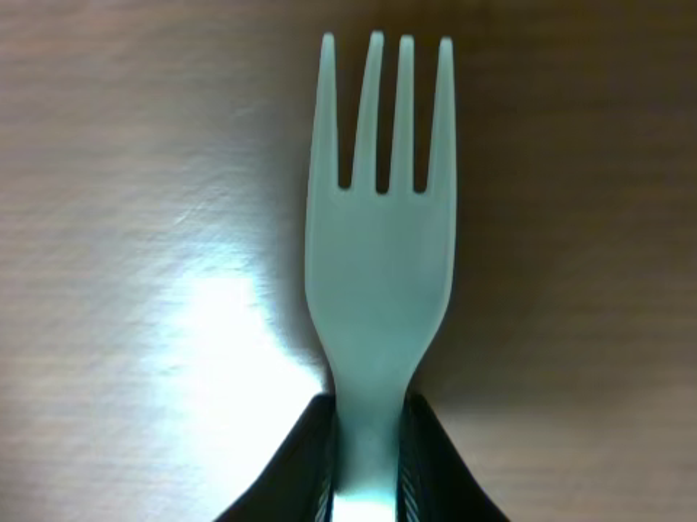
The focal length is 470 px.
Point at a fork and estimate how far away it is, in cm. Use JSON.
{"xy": [379, 237], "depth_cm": 8.0}
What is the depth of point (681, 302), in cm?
9.1
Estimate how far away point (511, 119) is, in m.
0.082
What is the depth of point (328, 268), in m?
0.082
